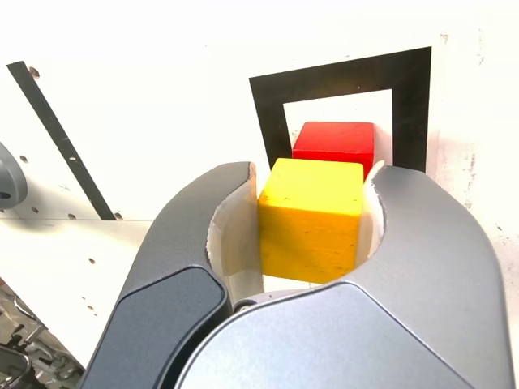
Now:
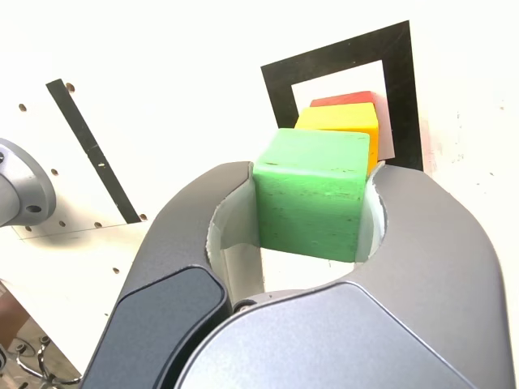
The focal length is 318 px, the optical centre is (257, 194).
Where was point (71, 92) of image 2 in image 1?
[36, 78]
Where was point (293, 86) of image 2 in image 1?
[285, 104]
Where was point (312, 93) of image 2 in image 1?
[306, 114]
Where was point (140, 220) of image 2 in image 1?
[115, 218]
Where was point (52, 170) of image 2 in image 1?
[21, 157]
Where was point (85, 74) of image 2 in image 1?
[50, 59]
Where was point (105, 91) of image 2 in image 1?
[74, 81]
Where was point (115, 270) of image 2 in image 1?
[91, 260]
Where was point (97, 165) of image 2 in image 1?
[68, 159]
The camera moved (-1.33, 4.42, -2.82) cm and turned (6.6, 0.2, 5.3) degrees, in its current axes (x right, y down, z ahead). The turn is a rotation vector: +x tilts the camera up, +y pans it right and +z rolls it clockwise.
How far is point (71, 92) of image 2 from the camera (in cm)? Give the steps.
Match in image 1: (36, 78)
Lens distortion: small
With the camera's turn undone = (36, 78) rotated by (-6.6, -0.2, -5.3) degrees = (33, 138)
Shift in y = 138 - 92 = 46 px
Pixels from centre = 138 - 194 = -56 px
Depth = (focal length * move down - pixels from centre * move ahead) / shift = (318 * 4.42 - (-56) * (-2.82)) / 46 = (1405.56 - 157.92) / 46 = 1247.64 / 46 = 27.1 cm
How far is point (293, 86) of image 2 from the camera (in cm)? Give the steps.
Match in image 1: (285, 104)
Lens distortion: small
With the camera's turn undone = (285, 104) rotated by (-6.6, -0.2, -5.3) degrees = (277, 140)
Shift in y = 140 - 86 = 54 px
Pixels from centre = 140 - 194 = -54 px
Depth = (focal length * move down - pixels from centre * move ahead) / shift = (318 * 4.42 - (-54) * (-2.82)) / 54 = (1405.56 - 152.28) / 54 = 1253.28 / 54 = 23.2 cm
